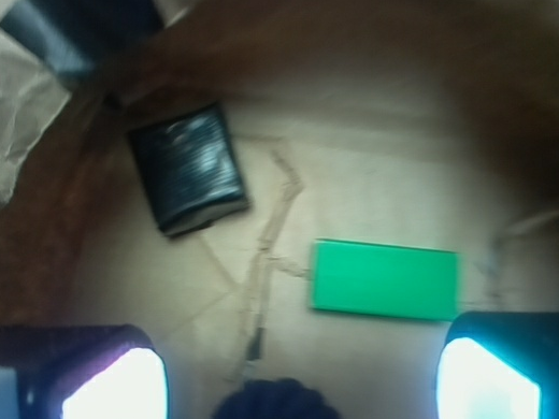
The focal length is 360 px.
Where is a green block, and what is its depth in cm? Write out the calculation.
Position in the image: (360, 278)
Edges: (314, 273), (455, 287)
Apparent size = sqrt((455 - 314)**2 + (287 - 273)**2) = 142 px
Actual size ~ 5.9 cm
Distance from the camera = focal length * actual size / apparent size = 360 * 5.9 / 142 = 15.0 cm
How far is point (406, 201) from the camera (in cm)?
16.7
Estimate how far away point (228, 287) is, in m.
0.162
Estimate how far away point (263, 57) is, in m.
0.160
